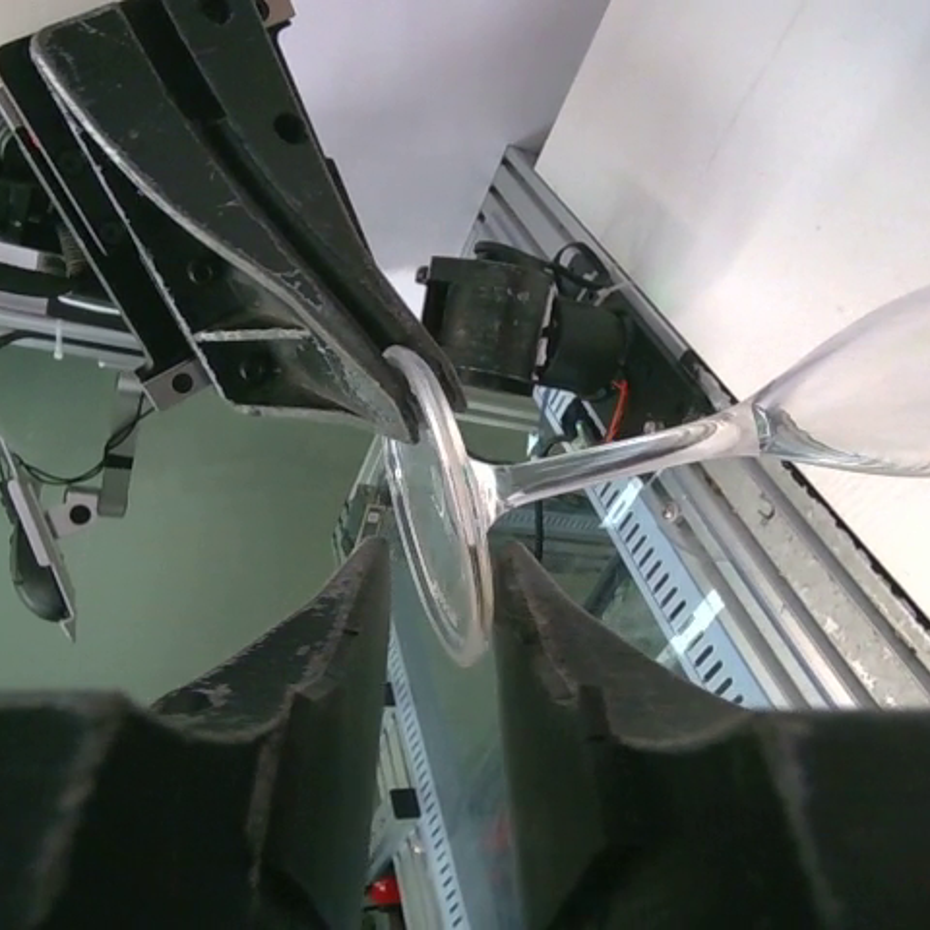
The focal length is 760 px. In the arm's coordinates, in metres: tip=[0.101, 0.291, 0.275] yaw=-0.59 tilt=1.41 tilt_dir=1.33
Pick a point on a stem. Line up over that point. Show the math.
Stem: at (723, 434)
Spot straight below the gripper: (446, 550)
Error right in the image: about 0.009 m
Error up in the image: about 0.031 m
Image right, in the arm's axes = (cos(yaw), sin(yaw)) = (cos(-0.59), sin(-0.59)) = (0.831, -0.556)
Image up, in the arm's axes = (-sin(yaw), cos(yaw)) = (0.556, 0.831)
Move = error right * image right + error up * image up = 0.009 * (0.831, -0.556) + 0.031 * (0.556, 0.831) = (0.025, 0.021) m
Target = tip + move = (0.101, 0.291) + (0.025, 0.021) = (0.126, 0.312) m
Distance to move = sqrt(0.025^2 + 0.021^2) = 0.033 m
Lined up already (within 0.02 m)? 0.033 >= 0.02, so no
